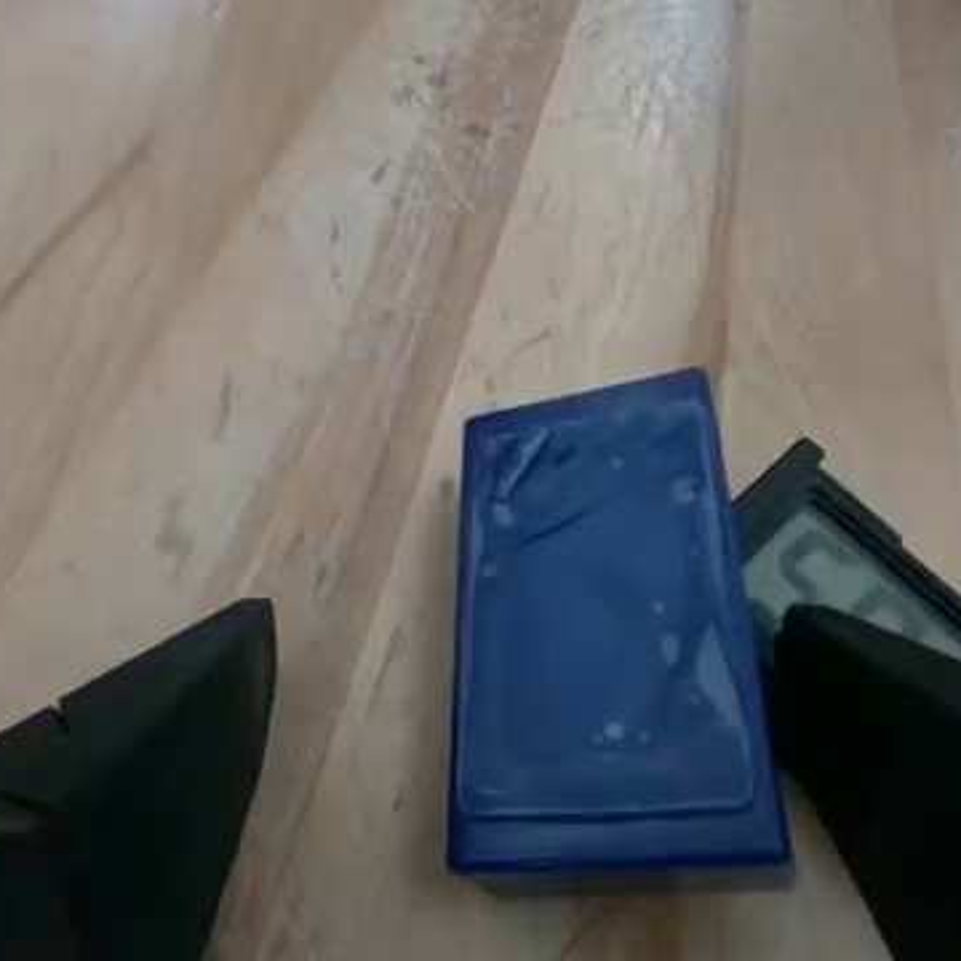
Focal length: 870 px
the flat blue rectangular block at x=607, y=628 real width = 3.3 cm
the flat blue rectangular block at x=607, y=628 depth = 9.7 cm
